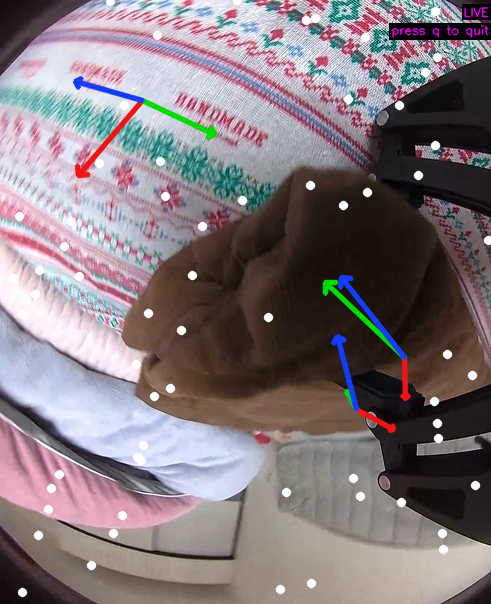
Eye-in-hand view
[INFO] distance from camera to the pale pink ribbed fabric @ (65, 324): 0.207 m
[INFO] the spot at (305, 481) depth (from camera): 1.153 m
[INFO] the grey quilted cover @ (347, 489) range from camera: 0.884 m
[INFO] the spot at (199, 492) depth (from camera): 0.385 m
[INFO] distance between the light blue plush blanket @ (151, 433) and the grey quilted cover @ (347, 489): 1.186 m
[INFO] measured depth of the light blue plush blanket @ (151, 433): 0.298 m
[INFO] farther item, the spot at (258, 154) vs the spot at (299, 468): the spot at (299, 468)
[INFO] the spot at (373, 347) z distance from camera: 0.080 m
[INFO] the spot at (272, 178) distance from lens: 0.082 m
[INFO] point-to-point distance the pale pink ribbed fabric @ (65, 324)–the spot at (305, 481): 1.567 m
